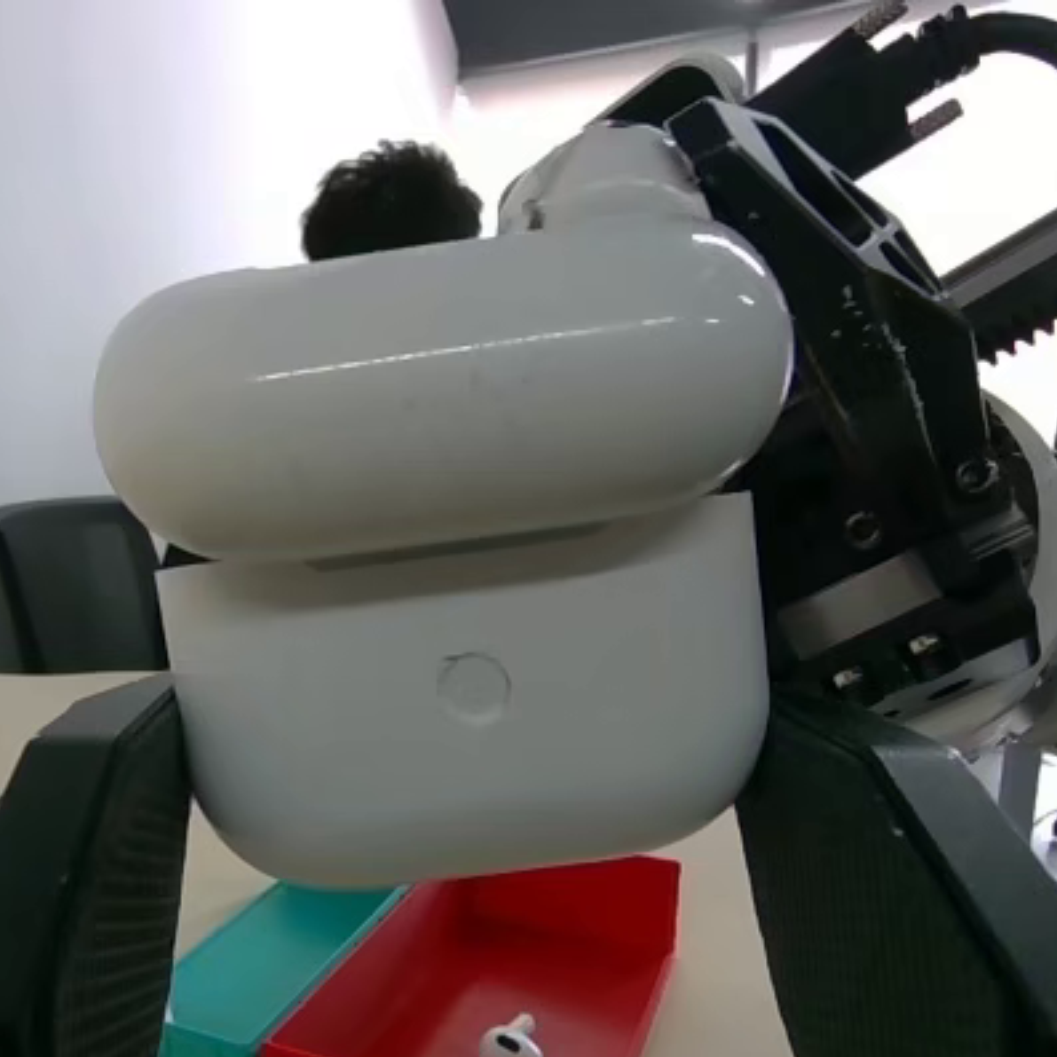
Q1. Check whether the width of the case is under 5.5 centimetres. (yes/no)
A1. yes

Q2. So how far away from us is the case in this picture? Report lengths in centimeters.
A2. 8

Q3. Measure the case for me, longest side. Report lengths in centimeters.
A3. 5

